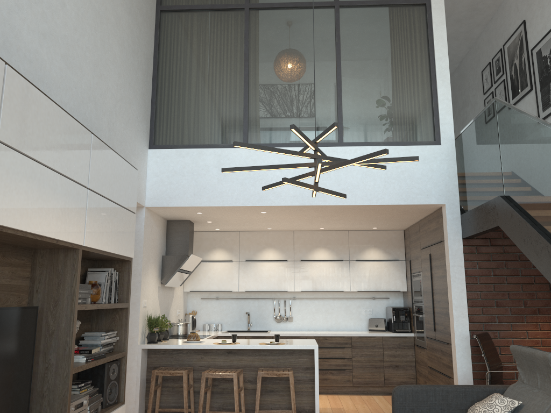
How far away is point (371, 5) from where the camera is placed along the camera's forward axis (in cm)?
597

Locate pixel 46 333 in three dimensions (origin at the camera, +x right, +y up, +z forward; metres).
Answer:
(-1.45, -0.81, 3.03)

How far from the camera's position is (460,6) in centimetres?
708

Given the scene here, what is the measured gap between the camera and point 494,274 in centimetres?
525

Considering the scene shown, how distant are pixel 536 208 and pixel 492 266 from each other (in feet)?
5.42

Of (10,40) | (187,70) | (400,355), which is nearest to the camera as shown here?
(10,40)

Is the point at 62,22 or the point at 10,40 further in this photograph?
the point at 62,22

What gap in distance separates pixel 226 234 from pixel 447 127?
12.1ft

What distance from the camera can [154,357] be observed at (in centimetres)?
544

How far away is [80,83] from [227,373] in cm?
311

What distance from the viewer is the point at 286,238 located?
24.6ft

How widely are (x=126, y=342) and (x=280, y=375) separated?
1739 millimetres

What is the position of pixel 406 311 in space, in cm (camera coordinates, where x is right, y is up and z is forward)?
(195, -155, 709)

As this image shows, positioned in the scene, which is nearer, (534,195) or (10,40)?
(10,40)

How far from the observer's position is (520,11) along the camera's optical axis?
6436mm

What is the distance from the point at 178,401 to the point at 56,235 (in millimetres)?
3261

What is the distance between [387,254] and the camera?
7.40m

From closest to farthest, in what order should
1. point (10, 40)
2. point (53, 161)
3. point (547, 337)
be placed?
point (53, 161), point (10, 40), point (547, 337)

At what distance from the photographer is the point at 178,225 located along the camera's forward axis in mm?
6473

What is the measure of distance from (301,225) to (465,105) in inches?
157

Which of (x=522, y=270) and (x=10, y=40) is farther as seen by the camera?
(x=522, y=270)

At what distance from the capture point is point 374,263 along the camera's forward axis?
738 centimetres

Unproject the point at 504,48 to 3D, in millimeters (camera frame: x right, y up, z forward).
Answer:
(3310, 2291, 6899)
